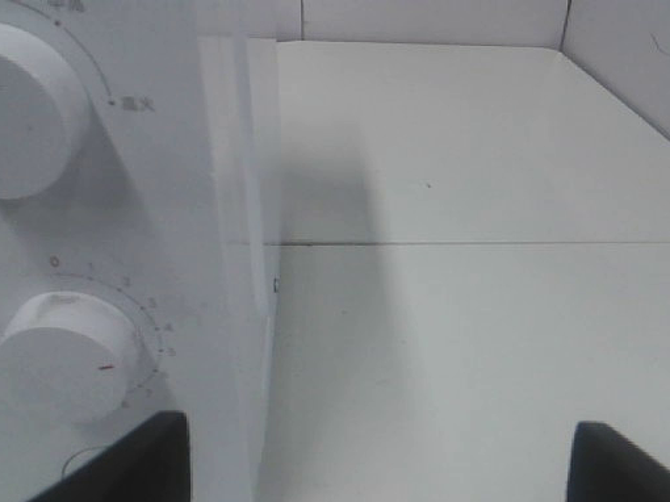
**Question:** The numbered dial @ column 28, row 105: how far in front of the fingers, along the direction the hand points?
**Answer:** About 51 millimeters

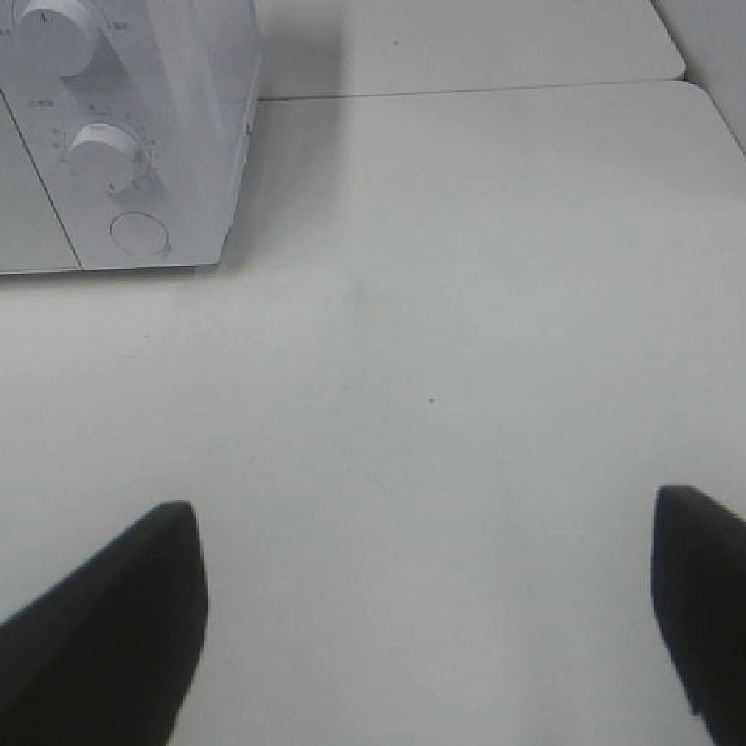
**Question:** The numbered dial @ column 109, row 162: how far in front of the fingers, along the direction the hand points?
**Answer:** About 353 millimeters

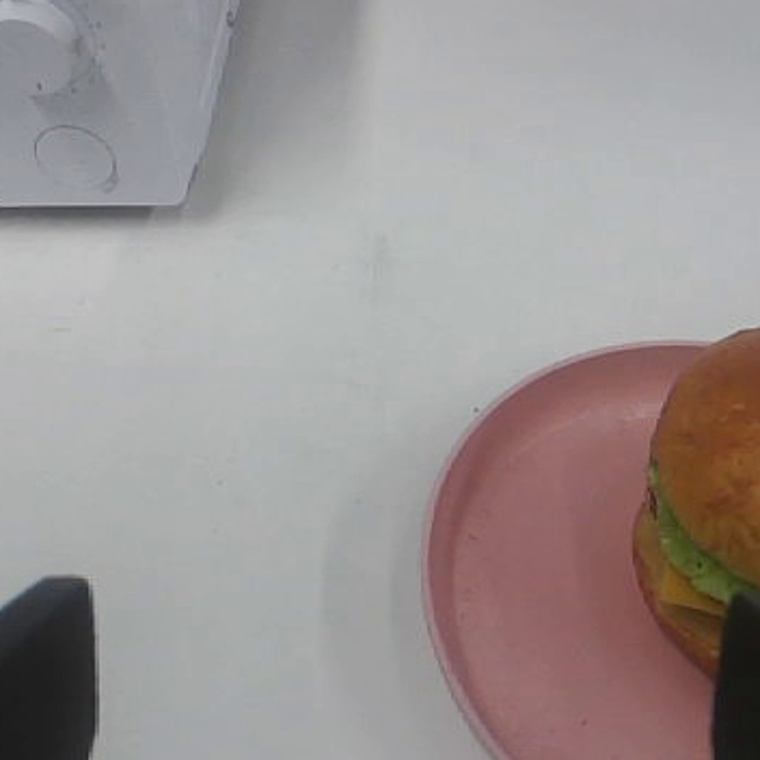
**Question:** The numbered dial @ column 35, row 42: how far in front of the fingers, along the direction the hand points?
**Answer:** About 351 millimeters

